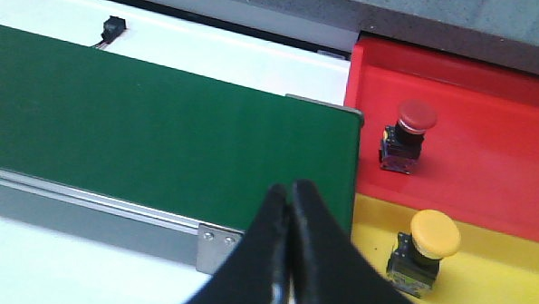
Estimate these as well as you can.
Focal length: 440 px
[request] Which edge of the image, left or right, is the gripper closer to than the red button at (418,114) is? Return JSON.
[reply] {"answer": "left"}
[request] Would a gripper nudging the red button at (418,114) straight to the image's closest side edge push it left or right? Return JSON.
[reply] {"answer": "right"}
[request] From the camera's perspective, if the gripper moves sideways to knock the yellow button at (436,233) aside, is the gripper side closest to the yellow button at (436,233) its left or right? Return JSON.
[reply] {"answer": "right"}
